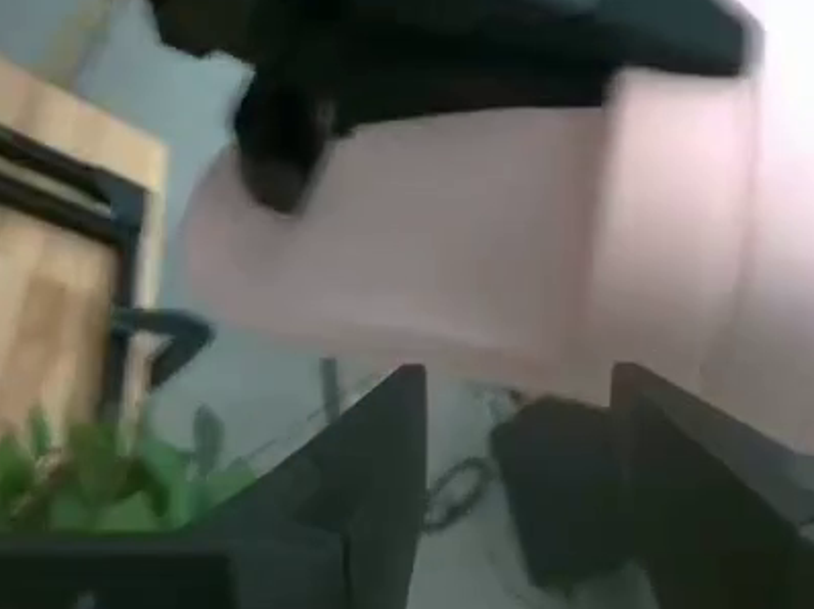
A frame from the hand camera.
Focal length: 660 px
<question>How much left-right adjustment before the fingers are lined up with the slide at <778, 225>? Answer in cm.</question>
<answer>right: 4.2 cm</answer>
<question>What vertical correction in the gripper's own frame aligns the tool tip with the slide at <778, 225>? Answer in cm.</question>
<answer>up: 2.4 cm</answer>
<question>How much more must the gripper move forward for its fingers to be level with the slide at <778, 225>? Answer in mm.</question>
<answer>11 mm</answer>
